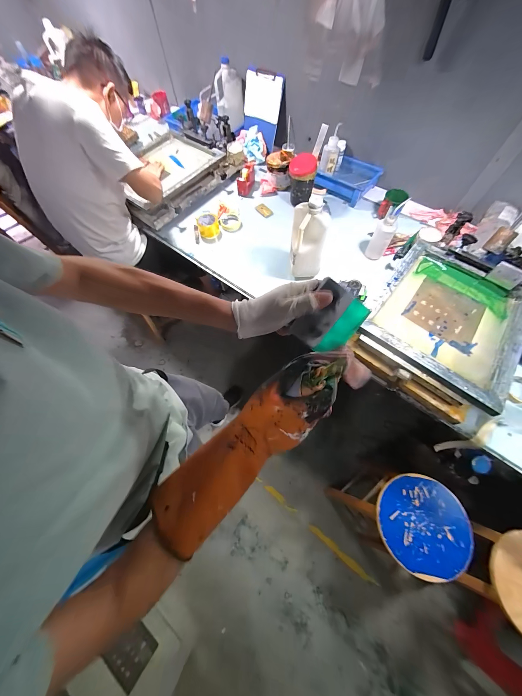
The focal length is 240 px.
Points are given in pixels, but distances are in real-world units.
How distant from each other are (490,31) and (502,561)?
1.66m

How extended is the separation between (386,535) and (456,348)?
0.62 metres

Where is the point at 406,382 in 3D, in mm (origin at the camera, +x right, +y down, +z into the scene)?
(439, 106, 720)

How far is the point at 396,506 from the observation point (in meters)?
0.79

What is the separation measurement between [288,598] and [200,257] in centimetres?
164.9

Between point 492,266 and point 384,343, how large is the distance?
1.704ft

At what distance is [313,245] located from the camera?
82.9cm

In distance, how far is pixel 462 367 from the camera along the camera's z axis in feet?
2.10

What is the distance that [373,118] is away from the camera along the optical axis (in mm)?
1225

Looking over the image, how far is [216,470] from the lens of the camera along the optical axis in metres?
0.32

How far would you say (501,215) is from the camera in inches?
35.96

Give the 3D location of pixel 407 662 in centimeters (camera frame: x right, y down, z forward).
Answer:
(66.9, 143.7, 107.1)

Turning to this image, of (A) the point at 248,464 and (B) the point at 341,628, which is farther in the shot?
(B) the point at 341,628

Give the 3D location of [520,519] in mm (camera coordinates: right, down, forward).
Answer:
(992, 657, 907)

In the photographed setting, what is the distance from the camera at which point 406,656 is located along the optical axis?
108.3 centimetres

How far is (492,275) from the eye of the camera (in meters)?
0.77

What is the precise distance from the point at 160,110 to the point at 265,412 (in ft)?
7.04

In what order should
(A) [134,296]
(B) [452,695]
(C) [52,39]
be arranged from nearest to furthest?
(A) [134,296] → (B) [452,695] → (C) [52,39]

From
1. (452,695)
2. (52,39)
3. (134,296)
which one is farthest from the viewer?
(52,39)

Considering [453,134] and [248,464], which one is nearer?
[248,464]

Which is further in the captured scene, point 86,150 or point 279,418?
point 86,150

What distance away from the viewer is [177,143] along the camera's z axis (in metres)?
1.27

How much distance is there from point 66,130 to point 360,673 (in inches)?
93.55
